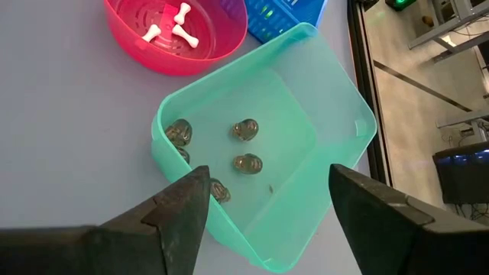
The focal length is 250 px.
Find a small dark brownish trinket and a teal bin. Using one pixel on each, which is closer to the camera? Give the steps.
Small dark brownish trinket: at (179, 130), depth ≈ 18.5 cm
Teal bin: at (286, 87), depth ≈ 28.5 cm
Compare the depths: 18.5 < 28.5
Closer: small dark brownish trinket
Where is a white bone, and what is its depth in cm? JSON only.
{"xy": [179, 31], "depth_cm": 22.2}
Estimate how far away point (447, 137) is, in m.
2.510
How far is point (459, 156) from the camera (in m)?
2.080
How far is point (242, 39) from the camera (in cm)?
20.6
